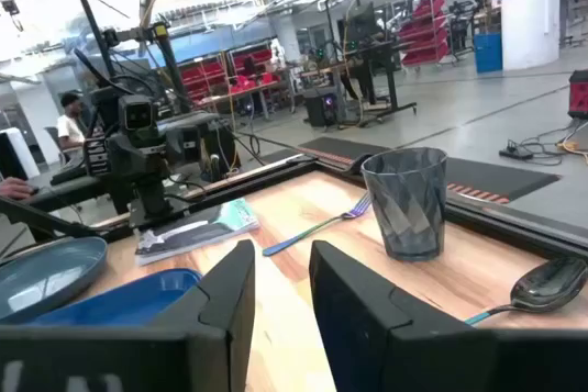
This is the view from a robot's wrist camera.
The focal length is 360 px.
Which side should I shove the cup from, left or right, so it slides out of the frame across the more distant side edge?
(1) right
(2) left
1

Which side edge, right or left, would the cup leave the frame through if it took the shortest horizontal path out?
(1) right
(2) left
1

